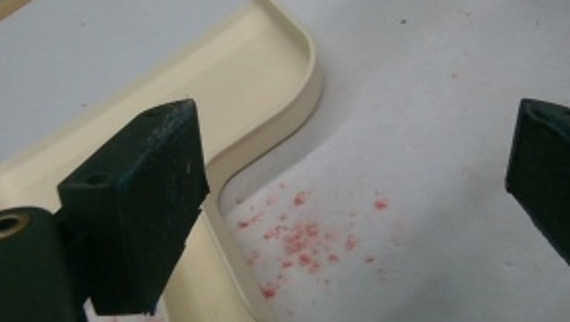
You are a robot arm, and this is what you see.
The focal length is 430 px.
Query: Give me the depth of point (398, 236). Answer in centimeters. Tell me briefly.
Result: I'd say 15 centimetres.
Query: I need to know which is nearer the camera, point (545, 164) or point (189, 251). Tell me briefly.
Result: I'd say point (545, 164).
Query: i need the depth for point (529, 26)
Answer in centimeters. Tell me briefly.
Result: It's roughly 17 centimetres from the lens.
Query: Between point (189, 251) and point (545, 164), what's the distance? Answer in centimeters. Tell me briefly.
Result: Roughly 13 centimetres.
Query: Find the depth of point (369, 64). Answer in centimeters. Tell me briefly.
Result: Around 20 centimetres.
Query: From the camera, how far is point (187, 89)? Answer in centimeters. Tell me briefly.
Result: Approximately 23 centimetres.
Query: Is point (216, 40) in excess of 30 centimetres from the lens?
Result: No
Query: How much distance lies between point (369, 64) and point (216, 40), point to point? Answer in centimeters. Tell me briefly.
Result: 9 centimetres or so.
